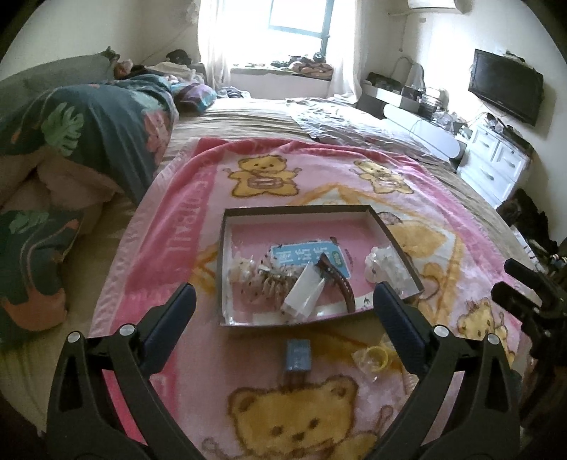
the depth at the point at (x=258, y=390)? Round it. ~20 cm
Does the point at (x=232, y=397) lie beyond 30 cm of the camera? no
Less than 8.7 cm from the camera: is that where the point at (x=251, y=401) is? no
Tell me if the point at (x=405, y=384) is nearer to the camera than 11 cm. no
Tell me the distance from the viewpoint to the point at (x=290, y=165). Round it. ~62 cm
What's the straight distance from the point at (x=232, y=397) over to the point at (x=405, y=384)? Round it. ~22 cm
Who's farther from the camera here, the point at (x=291, y=366) or the point at (x=109, y=284)? the point at (x=109, y=284)
